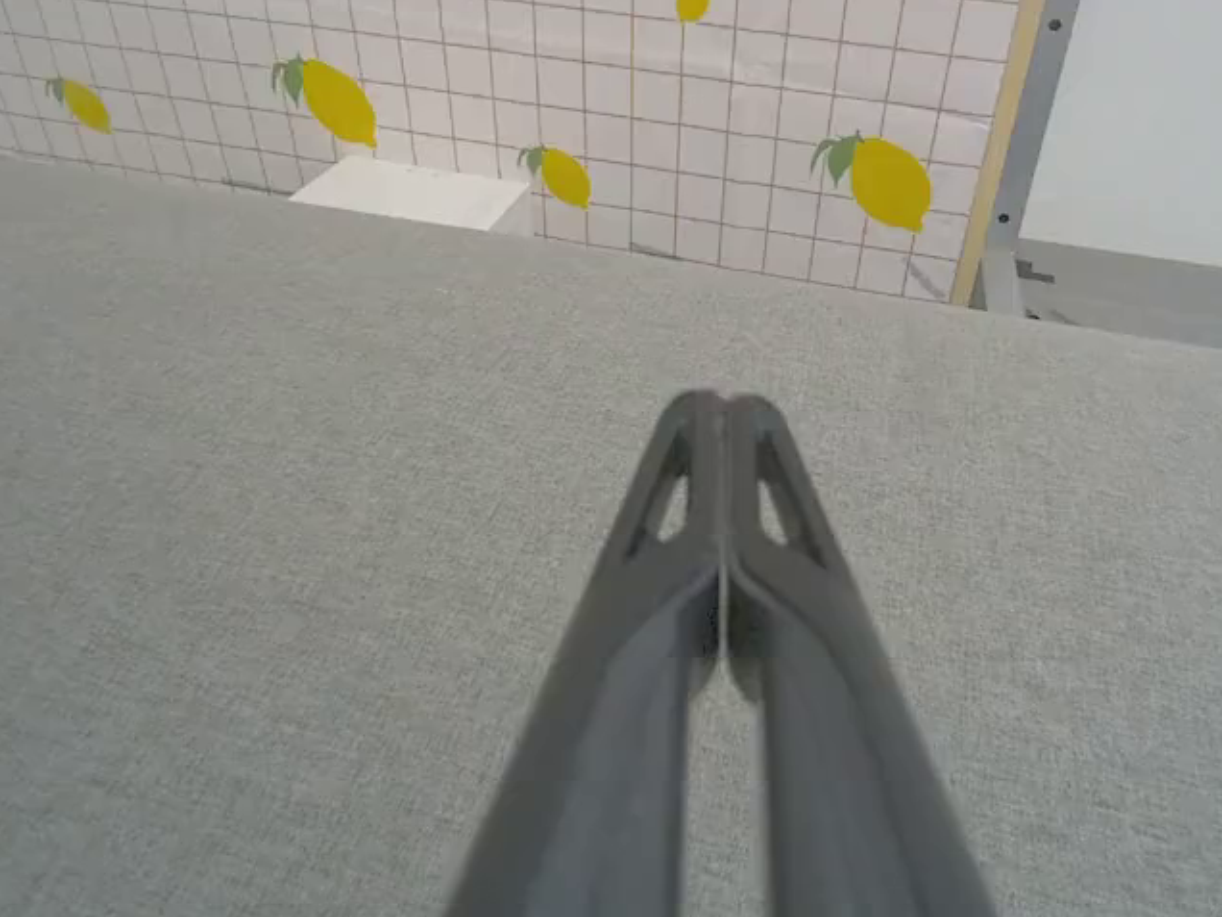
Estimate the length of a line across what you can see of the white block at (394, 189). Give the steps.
Real span ≈ 23.4 cm
Opposite edges: (317, 177), (532, 211)
Apparent span = sqrt((532 - 317)^2 + (211 - 177)^2) = 218 px
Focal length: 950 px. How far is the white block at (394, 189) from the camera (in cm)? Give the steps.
Depth = focal length * real span / apparent span = 950 * 23.4 / 218 = 102.0 cm
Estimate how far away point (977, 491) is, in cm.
32.5
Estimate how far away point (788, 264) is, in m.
0.976
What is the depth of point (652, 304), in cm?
42.5
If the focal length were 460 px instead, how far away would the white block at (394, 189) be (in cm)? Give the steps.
Depth = focal length * real span / apparent span = 460 * 23.4 / 218 = 49.4 cm
